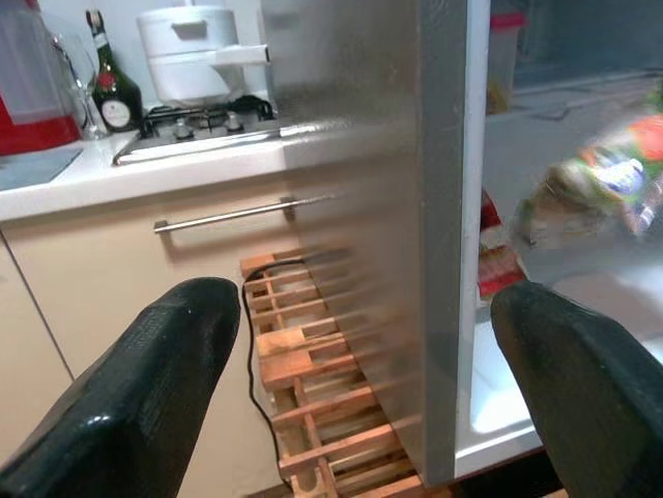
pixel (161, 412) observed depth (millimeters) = 64
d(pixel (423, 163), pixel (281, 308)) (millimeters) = 350
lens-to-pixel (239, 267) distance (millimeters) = 656
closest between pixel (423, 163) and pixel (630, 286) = pixel (423, 163)
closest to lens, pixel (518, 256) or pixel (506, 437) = pixel (506, 437)
